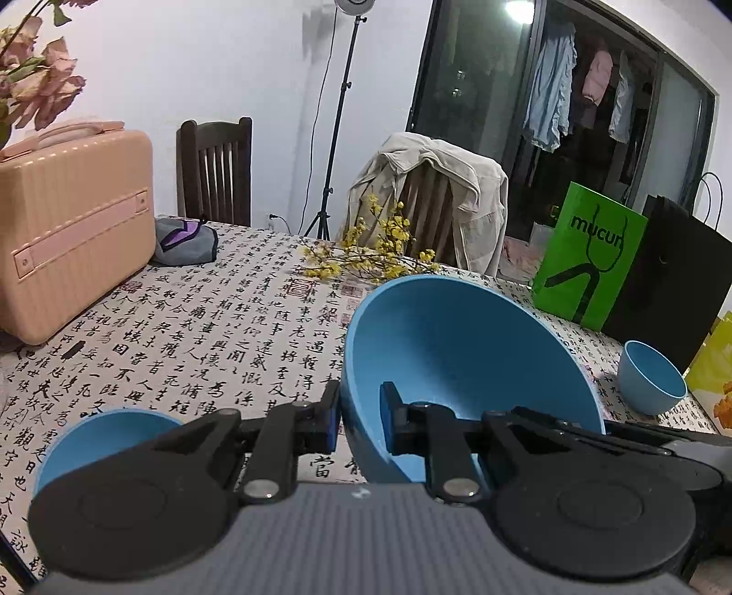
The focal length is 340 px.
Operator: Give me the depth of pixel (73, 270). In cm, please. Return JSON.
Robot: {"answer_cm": 33}
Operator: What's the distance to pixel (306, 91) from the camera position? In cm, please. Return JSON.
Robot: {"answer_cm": 162}
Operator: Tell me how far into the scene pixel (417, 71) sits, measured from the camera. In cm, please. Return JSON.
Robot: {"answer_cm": 160}
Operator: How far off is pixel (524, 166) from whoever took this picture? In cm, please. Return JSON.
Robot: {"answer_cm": 306}
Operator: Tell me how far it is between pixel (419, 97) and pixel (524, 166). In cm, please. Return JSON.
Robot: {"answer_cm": 192}
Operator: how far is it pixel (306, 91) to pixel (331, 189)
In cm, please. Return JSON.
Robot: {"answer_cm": 60}
